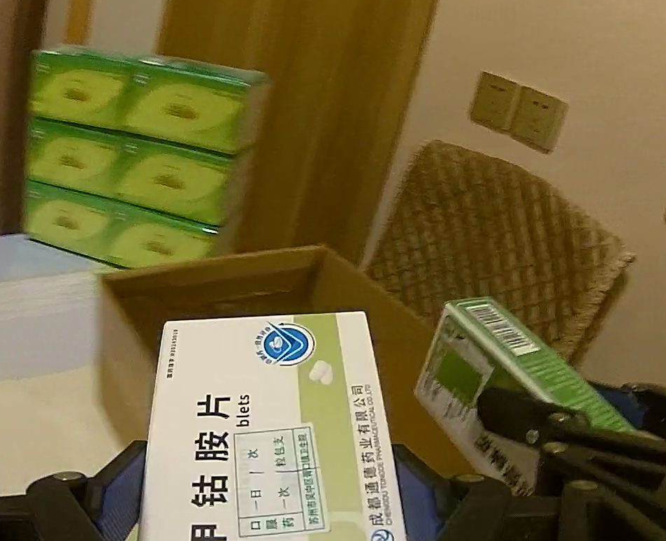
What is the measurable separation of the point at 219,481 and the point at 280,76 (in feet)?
2.394

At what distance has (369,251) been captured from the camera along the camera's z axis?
109.4 centimetres

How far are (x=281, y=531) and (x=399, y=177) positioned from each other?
0.946 m

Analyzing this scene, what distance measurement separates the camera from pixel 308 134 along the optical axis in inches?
33.72

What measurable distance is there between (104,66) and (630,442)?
57.5 centimetres

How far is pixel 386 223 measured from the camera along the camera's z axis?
957 millimetres

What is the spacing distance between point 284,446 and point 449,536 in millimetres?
66

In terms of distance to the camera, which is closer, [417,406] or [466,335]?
[466,335]

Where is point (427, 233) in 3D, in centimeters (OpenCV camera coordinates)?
(16.4, -6.5, 90.0)

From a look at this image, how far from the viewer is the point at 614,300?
725mm

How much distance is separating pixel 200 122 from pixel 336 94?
1.263 ft

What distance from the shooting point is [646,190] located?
668mm

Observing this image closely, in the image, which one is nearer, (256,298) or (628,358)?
(256,298)

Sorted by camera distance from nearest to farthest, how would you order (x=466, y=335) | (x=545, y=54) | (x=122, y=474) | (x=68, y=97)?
(x=122, y=474), (x=466, y=335), (x=68, y=97), (x=545, y=54)

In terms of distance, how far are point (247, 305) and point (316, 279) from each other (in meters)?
0.077

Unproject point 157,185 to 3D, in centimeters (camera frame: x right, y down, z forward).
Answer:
(-19.3, -9.8, 55.5)

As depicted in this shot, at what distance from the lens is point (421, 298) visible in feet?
2.987

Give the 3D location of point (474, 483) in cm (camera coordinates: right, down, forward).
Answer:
(3.0, 4.2, 9.7)

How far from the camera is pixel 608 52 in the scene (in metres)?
0.675

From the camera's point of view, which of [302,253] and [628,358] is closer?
[302,253]

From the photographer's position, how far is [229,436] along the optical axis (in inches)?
5.28

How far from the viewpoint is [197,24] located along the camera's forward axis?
0.631 meters

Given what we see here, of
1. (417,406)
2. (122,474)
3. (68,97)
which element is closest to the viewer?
(122,474)
